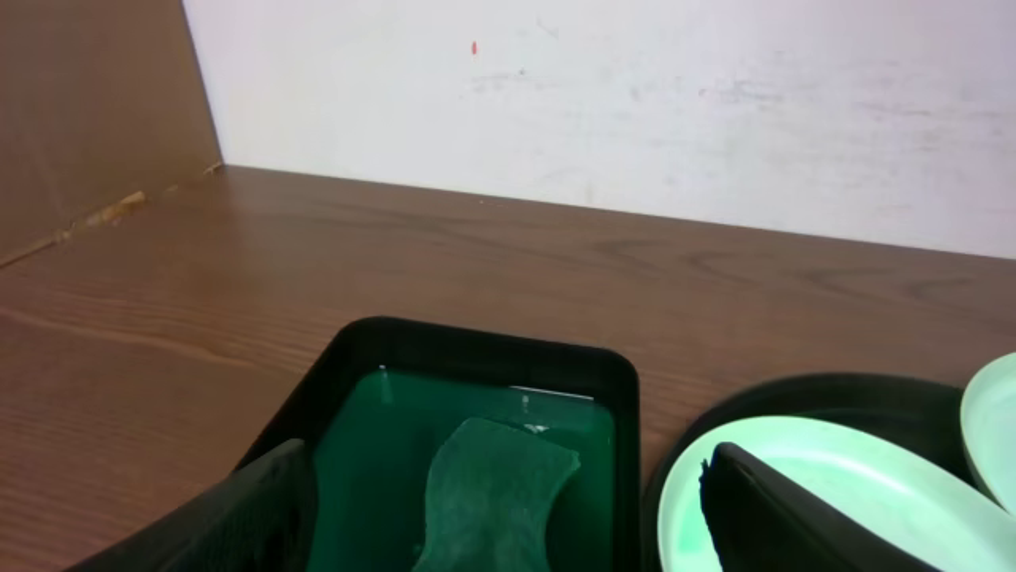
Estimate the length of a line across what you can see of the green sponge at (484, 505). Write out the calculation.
Physical size ≈ 6.0 cm
Opposite edges: (426, 489), (545, 523)
Size in the image = √((545 − 426)² + (523 − 489)²) = 124 px
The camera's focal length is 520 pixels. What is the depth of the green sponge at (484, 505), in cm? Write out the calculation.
Depth = focal length × physical size / size in the image = 520 × 6.0 / 124 = 25.2 cm
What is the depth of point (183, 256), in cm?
48.4
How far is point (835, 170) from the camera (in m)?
0.534
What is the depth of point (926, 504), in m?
0.267
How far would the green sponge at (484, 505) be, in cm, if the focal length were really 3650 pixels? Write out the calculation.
Depth = focal length × physical size / size in the image = 3650 × 6.0 / 124 = 176.6 cm
